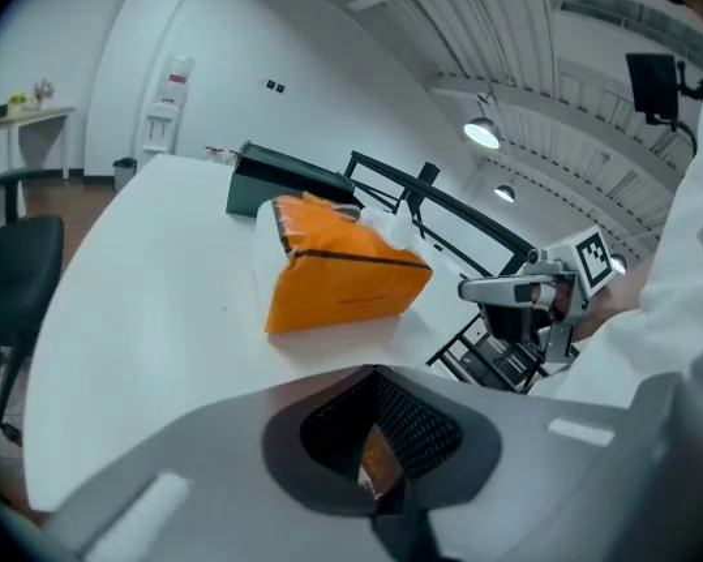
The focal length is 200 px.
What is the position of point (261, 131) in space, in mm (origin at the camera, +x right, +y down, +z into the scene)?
(-1008, -1586, 1709)

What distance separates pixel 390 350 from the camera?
0.565ft

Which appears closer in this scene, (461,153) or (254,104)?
(254,104)

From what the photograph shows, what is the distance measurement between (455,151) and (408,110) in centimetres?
151.8

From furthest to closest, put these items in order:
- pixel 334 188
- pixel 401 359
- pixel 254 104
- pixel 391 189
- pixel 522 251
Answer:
pixel 391 189 > pixel 254 104 > pixel 522 251 > pixel 334 188 > pixel 401 359

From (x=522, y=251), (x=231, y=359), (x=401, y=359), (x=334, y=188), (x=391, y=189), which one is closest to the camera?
(x=231, y=359)

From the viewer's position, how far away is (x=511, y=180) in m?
3.028

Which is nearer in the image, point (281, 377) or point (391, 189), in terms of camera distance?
point (281, 377)

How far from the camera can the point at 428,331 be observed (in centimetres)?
21.7

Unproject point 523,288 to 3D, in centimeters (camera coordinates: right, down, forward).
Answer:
(18.1, 1.1, 16.4)

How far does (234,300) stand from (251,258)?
2.53 inches

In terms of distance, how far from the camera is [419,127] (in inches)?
96.89

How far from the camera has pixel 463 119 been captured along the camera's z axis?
2511 mm

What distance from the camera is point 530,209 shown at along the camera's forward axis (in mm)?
2854

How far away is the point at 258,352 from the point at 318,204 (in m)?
0.123

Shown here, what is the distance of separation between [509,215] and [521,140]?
1.553 m

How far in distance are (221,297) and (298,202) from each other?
0.098 m

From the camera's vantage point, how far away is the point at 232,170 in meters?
0.425

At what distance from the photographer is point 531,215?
9.330ft

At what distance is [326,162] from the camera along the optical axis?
2.307m

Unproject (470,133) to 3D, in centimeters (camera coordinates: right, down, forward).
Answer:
(133.9, -170.5, 166.9)

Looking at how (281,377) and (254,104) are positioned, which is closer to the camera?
(281,377)

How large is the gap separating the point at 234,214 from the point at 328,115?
248.4 cm
